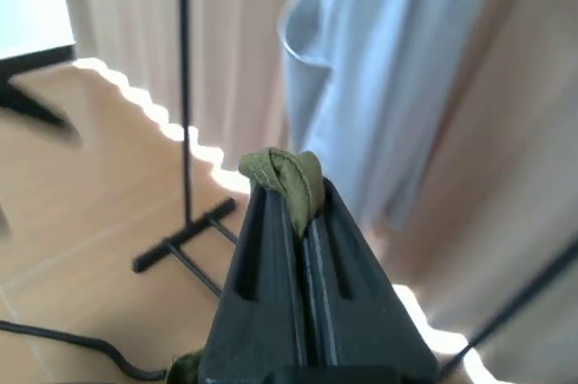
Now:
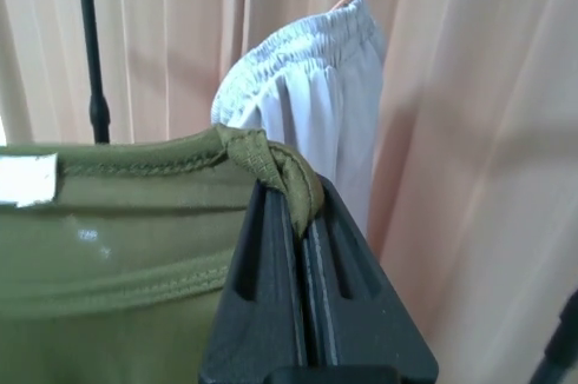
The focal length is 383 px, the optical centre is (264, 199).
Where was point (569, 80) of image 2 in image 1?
out of view
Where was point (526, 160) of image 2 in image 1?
out of view
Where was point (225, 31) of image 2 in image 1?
out of view
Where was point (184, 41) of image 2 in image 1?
out of view
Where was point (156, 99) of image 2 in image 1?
out of view
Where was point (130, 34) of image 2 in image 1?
out of view
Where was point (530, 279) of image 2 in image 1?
out of view
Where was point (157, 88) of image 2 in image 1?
out of view
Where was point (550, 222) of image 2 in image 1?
out of view
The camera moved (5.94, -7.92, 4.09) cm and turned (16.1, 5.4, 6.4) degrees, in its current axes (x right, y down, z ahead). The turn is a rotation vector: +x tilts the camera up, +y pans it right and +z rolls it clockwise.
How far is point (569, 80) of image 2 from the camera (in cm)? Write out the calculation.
In image 1: out of view, so can't triangulate
Depth ≈ 47.8 cm
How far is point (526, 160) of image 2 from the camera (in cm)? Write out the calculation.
In image 1: out of view, so can't triangulate
Depth ≈ 54.1 cm
